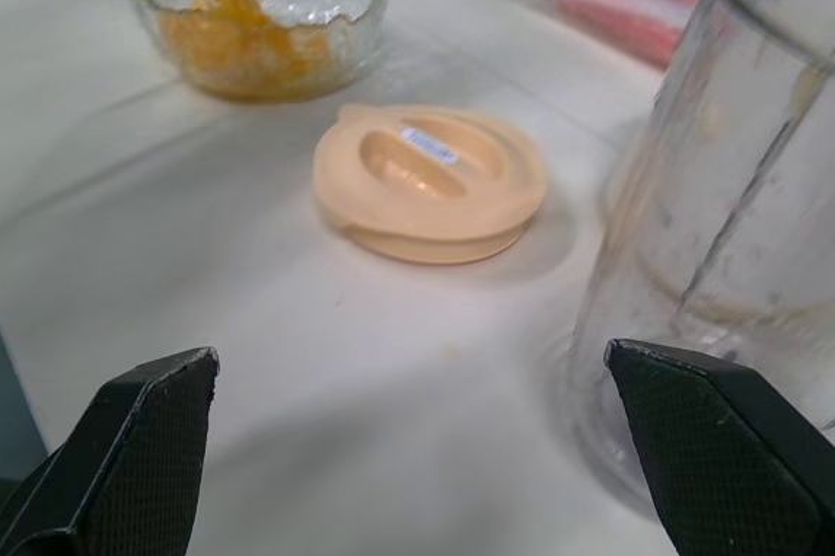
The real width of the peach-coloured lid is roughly 13.0 cm.
